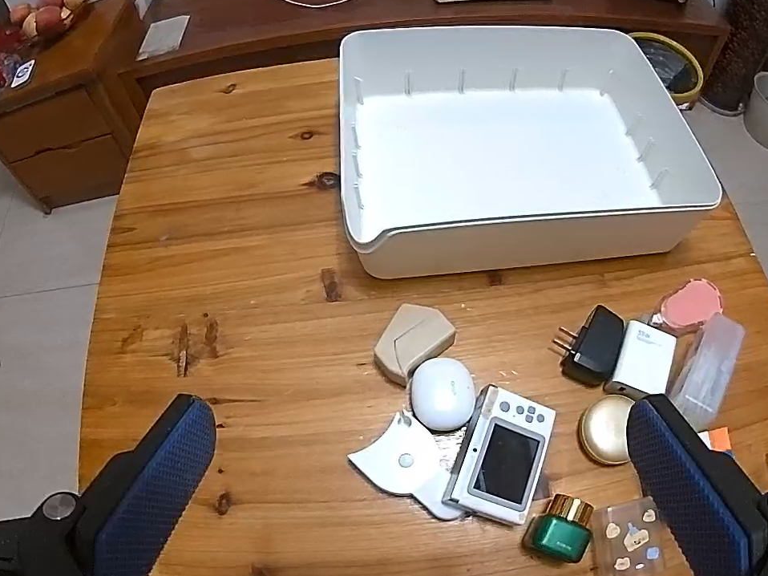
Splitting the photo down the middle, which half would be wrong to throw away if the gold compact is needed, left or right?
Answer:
right
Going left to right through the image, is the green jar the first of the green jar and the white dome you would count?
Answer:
no
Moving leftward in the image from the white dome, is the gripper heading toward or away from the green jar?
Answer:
away from
